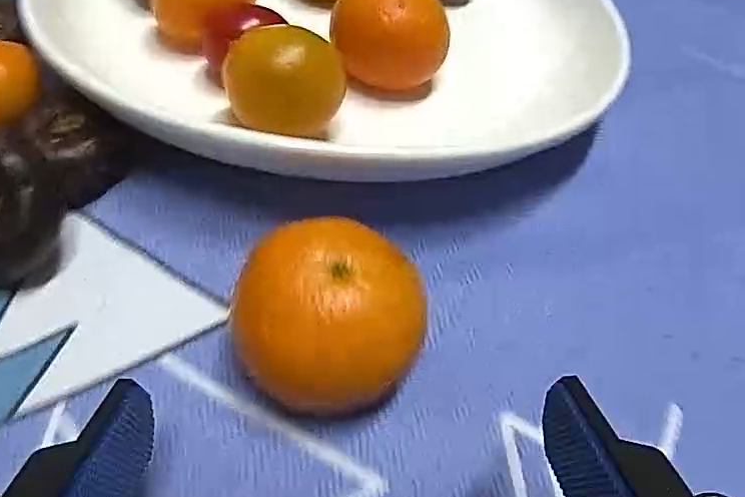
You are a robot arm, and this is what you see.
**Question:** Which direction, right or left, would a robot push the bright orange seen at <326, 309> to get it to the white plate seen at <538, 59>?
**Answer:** Right

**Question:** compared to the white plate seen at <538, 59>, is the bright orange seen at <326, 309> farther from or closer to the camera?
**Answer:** Closer

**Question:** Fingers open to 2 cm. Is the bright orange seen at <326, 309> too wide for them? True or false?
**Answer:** True

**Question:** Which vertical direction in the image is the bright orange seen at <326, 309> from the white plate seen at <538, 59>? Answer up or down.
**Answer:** Down

